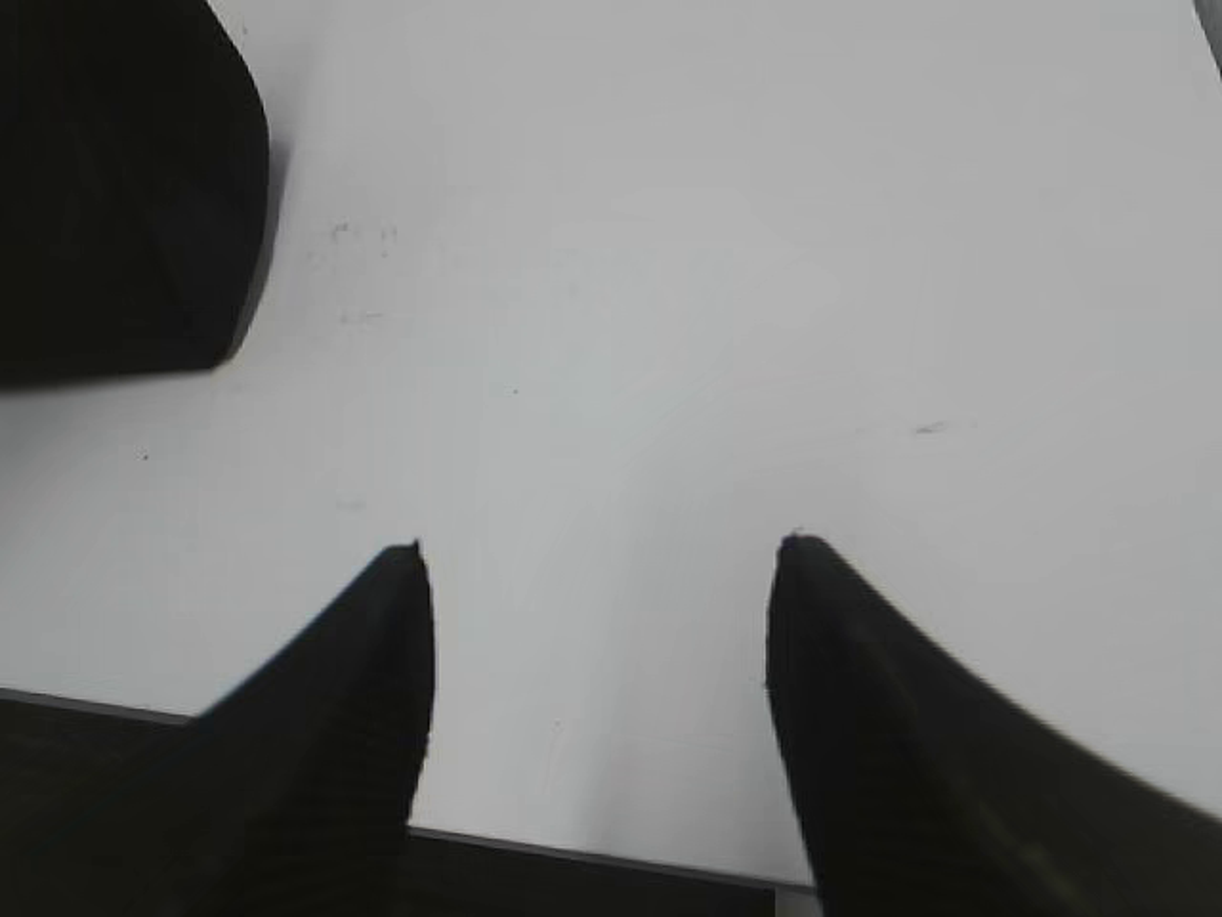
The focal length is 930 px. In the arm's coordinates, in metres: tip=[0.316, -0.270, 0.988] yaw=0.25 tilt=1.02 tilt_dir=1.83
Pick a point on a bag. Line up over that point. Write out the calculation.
Bag: pixel (113, 190)
Spot straight below the gripper: (611, 893)
Offset right in the picture ≈ -0.178 m
Offset up in the picture ≈ 0.224 m
Picture right, in the arm's axes = (cos(yaw), sin(yaw)) = (cos(0.25), sin(0.25)) = (0.969, 0.247)
Picture up, in the arm's axes = (-sin(yaw), cos(yaw)) = (-0.247, 0.969)
Move = offset right * picture right + offset up * picture up = -0.178 * (0.969, 0.247) + 0.224 * (-0.247, 0.969) = (-0.228, 0.173) m
Target = tip + move = (0.316, -0.270) + (-0.228, 0.173) = (0.088, -0.097) m
Distance to move = sqrt((-0.228)^2 + 0.173^2) = 0.286 m
Lined up already (within 0.02 m)? 0.286 >= 0.02, so no
